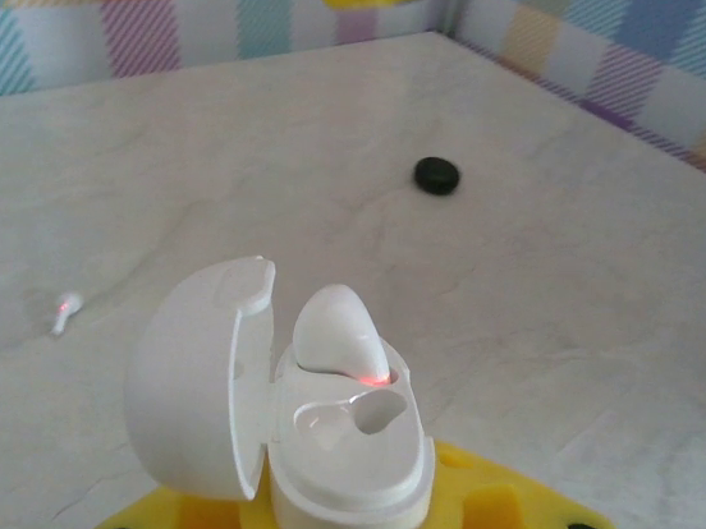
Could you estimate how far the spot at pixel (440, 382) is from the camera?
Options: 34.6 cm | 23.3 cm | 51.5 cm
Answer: 34.6 cm
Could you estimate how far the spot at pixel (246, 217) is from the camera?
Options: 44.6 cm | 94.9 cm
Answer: 44.6 cm
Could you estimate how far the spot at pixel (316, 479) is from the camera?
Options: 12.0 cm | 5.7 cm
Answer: 5.7 cm
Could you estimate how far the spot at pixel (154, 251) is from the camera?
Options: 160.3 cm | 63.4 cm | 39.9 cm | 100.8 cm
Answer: 39.9 cm
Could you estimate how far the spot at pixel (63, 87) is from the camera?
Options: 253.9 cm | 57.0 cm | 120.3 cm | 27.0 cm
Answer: 57.0 cm
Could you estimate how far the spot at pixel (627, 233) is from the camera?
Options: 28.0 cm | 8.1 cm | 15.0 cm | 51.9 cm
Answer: 51.9 cm
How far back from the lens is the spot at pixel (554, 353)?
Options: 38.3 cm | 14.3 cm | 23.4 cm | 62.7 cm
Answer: 38.3 cm
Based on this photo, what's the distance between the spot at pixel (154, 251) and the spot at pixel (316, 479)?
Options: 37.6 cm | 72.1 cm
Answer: 37.6 cm
